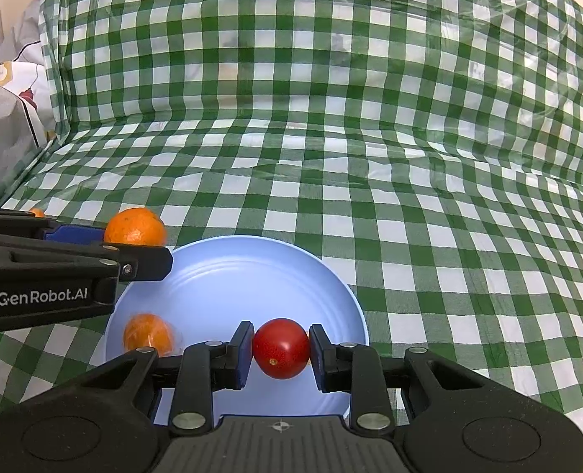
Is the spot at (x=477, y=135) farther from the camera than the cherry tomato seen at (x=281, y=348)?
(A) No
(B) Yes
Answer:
(B) Yes
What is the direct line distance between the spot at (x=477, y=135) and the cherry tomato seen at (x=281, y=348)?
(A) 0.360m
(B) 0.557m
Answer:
(B) 0.557m
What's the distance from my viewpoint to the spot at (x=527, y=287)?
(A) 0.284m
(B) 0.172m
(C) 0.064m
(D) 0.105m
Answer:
(A) 0.284m
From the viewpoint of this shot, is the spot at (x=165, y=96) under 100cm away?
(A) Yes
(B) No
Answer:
(A) Yes
